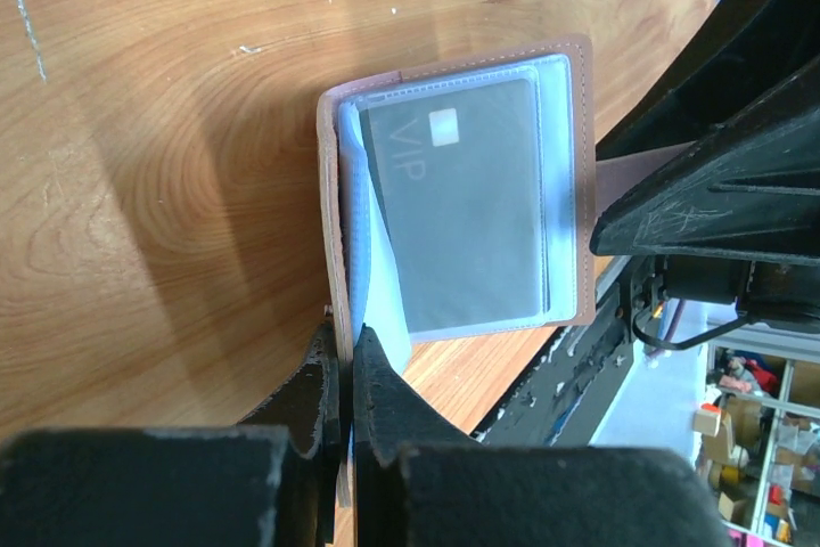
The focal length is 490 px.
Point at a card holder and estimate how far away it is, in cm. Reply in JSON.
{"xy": [540, 73], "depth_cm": 13.8}
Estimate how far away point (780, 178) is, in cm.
13.9
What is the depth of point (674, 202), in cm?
14.2
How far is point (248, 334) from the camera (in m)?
0.15
